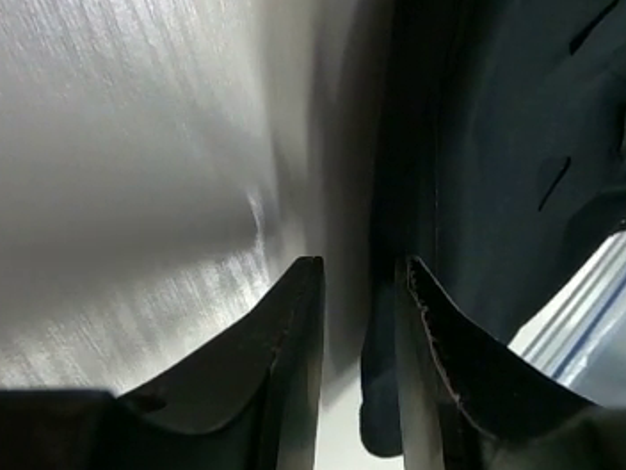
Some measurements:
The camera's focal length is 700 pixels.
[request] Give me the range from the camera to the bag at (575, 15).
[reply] 156 mm
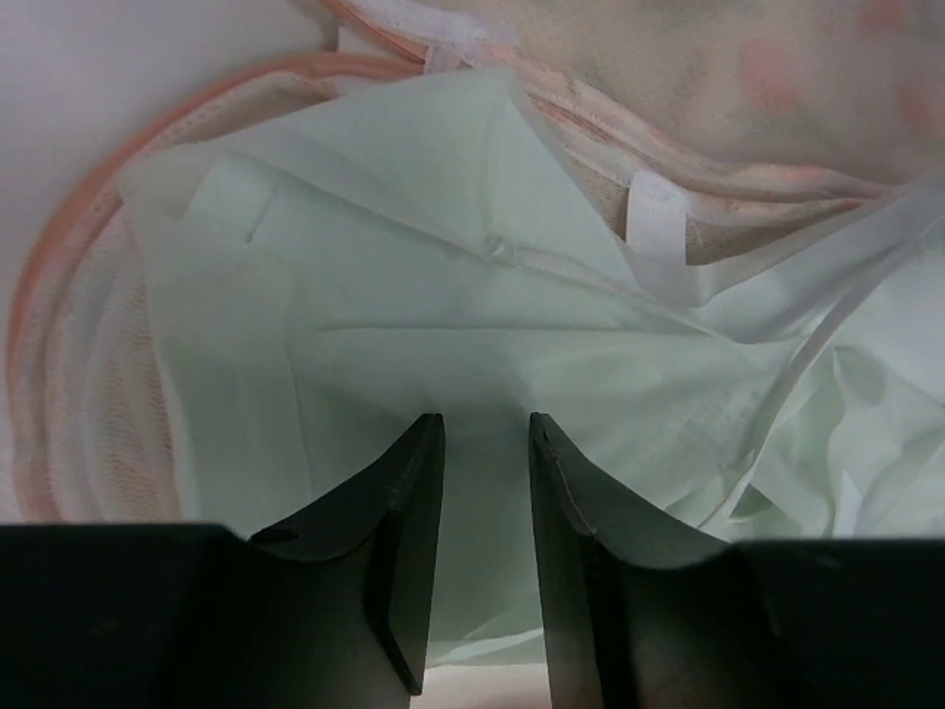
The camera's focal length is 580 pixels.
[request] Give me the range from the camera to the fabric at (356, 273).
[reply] 125 mm
